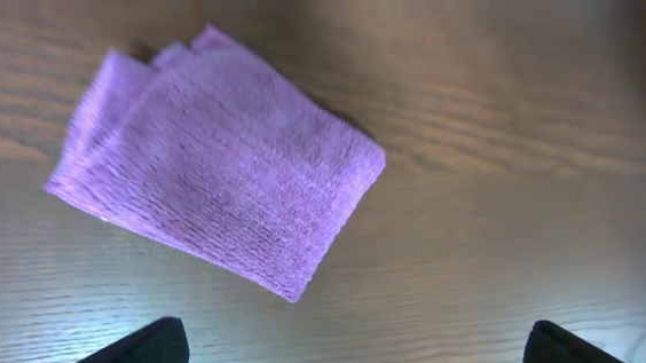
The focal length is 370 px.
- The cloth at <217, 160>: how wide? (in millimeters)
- 158mm
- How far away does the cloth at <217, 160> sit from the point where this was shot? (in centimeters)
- 20.4cm
